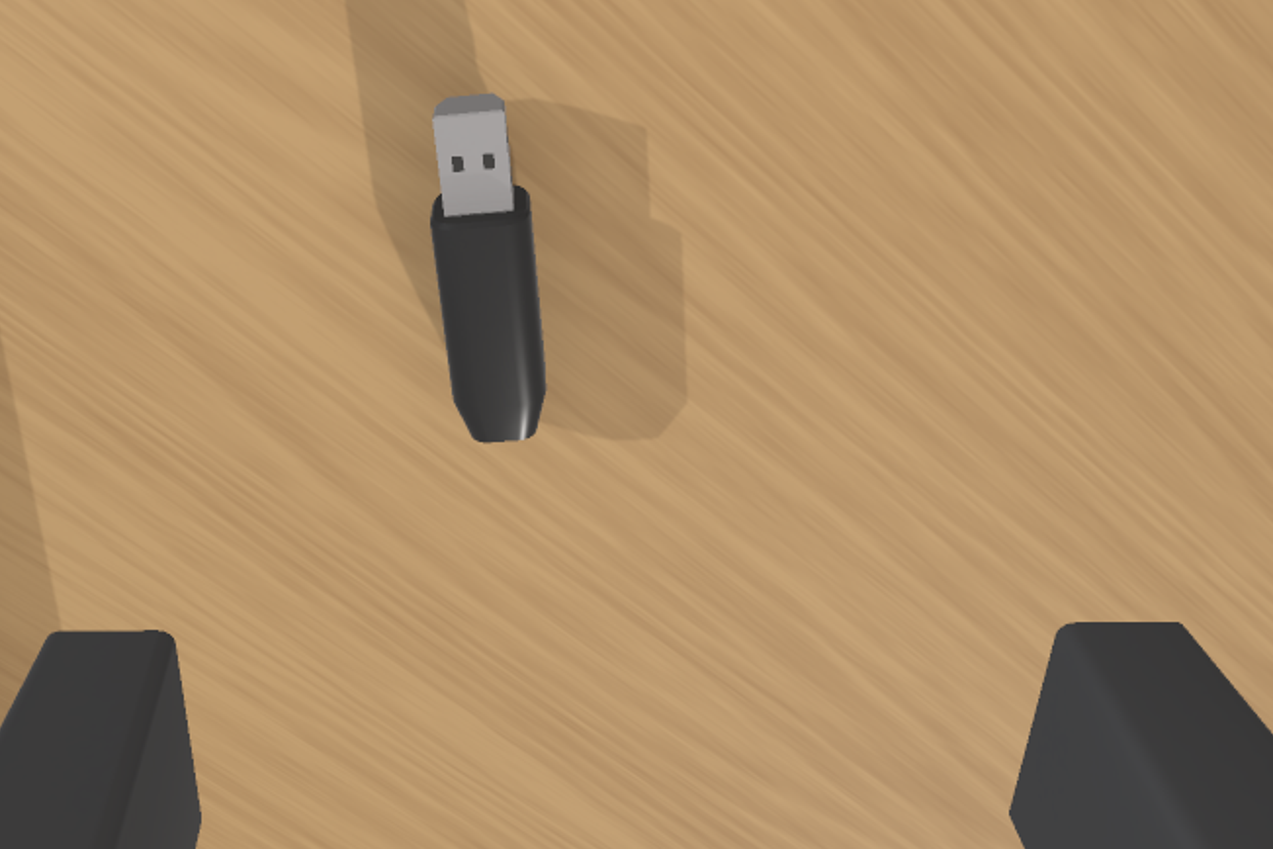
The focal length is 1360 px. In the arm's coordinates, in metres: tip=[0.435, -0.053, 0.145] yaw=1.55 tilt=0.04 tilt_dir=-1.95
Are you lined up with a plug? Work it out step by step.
Plug: pixel (485, 272)
Going straight down, the gripper lands at: (575, 288)
Offset right in the picture ≈ -0.010 m
Offset up in the picture ≈ 0.008 m
Picture right, in the arm's axes = (cos(yaw), sin(yaw)) = (cos(1.55), sin(1.55)) = (0.021, 1.000)
Picture up, in the arm's axes = (-sin(yaw), cos(yaw)) = (-1.000, 0.021)
Move = offset right × picture right + offset up × picture up = -0.010 × (0.021, 1.000) + 0.008 × (-1.000, 0.021) = (-0.008, -0.010) m
Target = tip + move = (0.435, -0.053) + (-0.008, -0.010) = (0.427, -0.063) m
Distance to move = √((-0.008)² + (-0.010)²) = 0.013 m
Lined up (within 0.02 m)? 0.013 < 0.02, so yes
